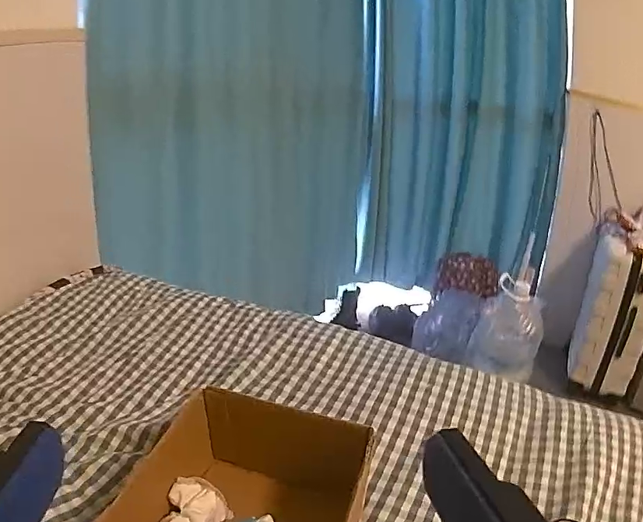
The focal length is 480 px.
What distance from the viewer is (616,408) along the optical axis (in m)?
1.632

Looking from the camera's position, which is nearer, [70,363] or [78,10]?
[70,363]

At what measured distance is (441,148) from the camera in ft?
7.209

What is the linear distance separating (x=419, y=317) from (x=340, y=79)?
3.618ft

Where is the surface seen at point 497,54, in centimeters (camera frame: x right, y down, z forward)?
(82.6, -93.9, 194.9)

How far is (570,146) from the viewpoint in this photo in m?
1.852

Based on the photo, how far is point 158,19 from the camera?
0.991 meters

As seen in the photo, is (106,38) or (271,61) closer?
(106,38)

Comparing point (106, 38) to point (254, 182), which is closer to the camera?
point (106, 38)

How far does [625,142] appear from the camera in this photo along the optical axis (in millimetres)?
1715

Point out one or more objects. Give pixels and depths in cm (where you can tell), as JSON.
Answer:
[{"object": "open cardboard box", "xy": [342, 519]}, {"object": "crumpled white cloth", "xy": [195, 499], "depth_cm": 40.3}]

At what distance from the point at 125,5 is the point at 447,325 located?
1.615 m

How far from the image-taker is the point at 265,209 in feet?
5.183

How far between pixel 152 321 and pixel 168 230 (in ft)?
1.611

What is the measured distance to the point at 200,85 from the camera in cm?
118.2

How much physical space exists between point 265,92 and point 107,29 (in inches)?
25.56

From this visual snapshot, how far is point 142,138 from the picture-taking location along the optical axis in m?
1.050

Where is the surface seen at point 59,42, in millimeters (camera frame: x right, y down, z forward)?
(-454, -409, 710)
